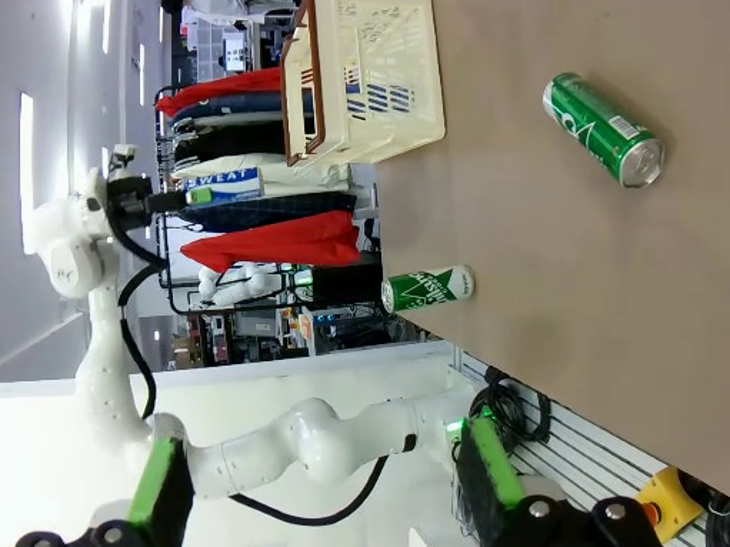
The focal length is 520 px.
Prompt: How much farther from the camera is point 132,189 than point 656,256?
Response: About 38.3 centimeters.

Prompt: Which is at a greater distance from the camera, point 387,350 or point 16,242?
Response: Point 16,242.

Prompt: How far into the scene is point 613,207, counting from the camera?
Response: About 45.7 centimeters.

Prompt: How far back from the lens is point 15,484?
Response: About 172.8 centimeters.

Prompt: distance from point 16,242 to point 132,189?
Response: About 268.4 centimeters.

